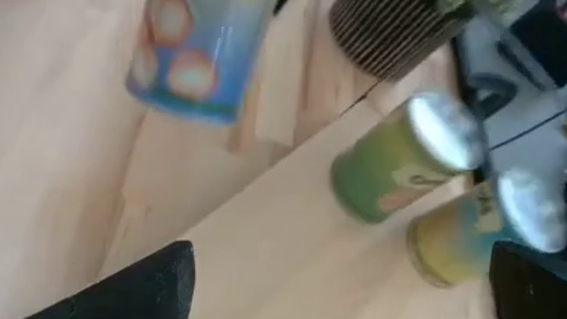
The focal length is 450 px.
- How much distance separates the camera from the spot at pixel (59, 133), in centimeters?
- 32.5 centimeters.
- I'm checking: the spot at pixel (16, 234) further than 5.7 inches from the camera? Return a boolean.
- True
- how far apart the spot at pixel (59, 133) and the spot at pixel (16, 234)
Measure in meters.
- Best guess: 0.078 meters.
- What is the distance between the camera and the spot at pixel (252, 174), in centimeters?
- It's roughly 38.8 centimeters from the lens.
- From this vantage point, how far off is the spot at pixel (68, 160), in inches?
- Close to 12.5 inches.
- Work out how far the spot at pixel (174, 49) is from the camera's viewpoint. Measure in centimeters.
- The spot at pixel (174, 49) sits about 23.1 centimeters away.
